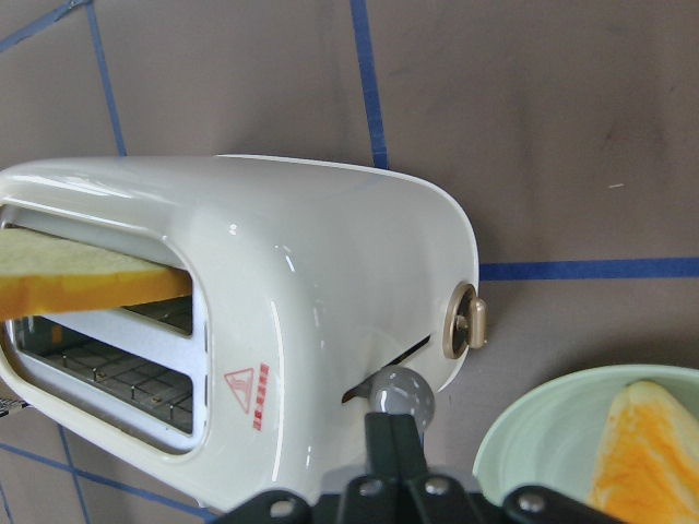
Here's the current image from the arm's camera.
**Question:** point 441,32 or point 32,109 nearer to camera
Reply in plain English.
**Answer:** point 441,32

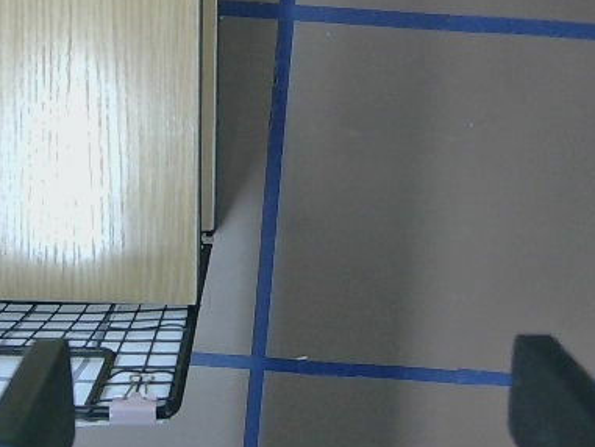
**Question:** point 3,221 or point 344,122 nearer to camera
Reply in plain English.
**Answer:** point 3,221

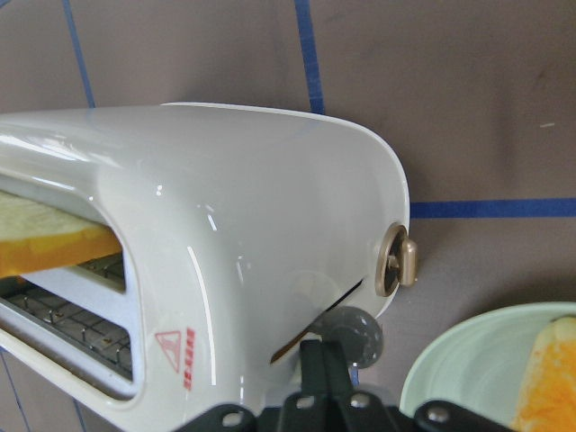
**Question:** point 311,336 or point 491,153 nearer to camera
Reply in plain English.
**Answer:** point 311,336

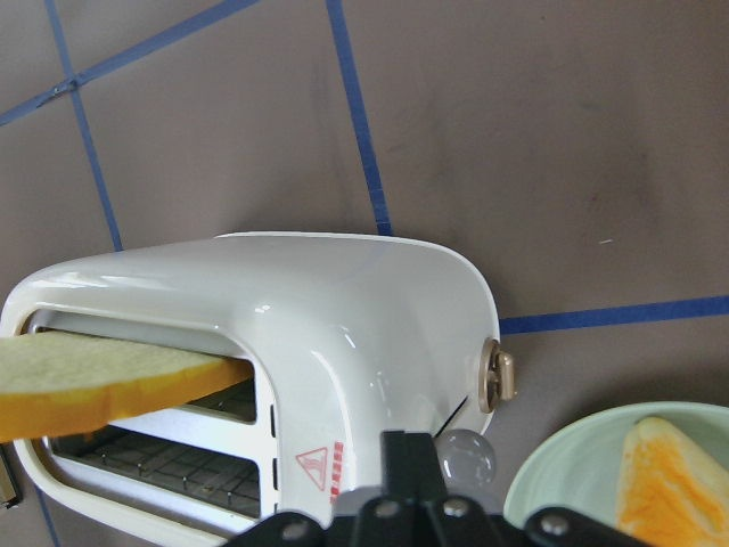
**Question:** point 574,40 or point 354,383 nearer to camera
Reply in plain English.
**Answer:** point 354,383

